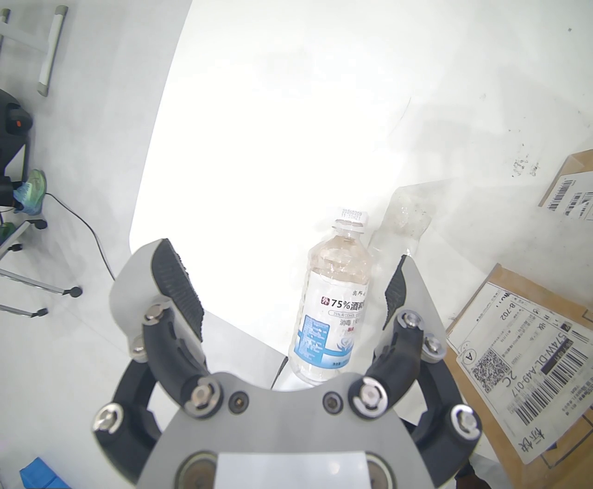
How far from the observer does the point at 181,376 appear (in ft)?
0.22

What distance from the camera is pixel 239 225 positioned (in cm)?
27.8

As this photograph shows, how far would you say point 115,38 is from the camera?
3.012ft

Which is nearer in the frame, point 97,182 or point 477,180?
point 477,180

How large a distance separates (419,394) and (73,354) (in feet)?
6.67

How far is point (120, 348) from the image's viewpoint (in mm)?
1260

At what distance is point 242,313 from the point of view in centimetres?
30.1

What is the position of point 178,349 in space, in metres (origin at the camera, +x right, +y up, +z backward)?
(-0.038, -0.036, -0.075)

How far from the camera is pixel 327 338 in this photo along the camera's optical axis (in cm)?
20.7

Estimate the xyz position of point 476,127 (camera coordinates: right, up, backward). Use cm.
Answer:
(18.0, 11.4, -19.9)

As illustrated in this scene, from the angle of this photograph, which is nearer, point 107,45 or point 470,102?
point 470,102

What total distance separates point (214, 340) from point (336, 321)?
102.3 centimetres

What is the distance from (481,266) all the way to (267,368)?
1.00 m

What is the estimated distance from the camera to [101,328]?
4.147ft

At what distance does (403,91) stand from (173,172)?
0.28m

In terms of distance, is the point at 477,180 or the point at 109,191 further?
the point at 109,191

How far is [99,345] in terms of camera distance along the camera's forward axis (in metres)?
1.30
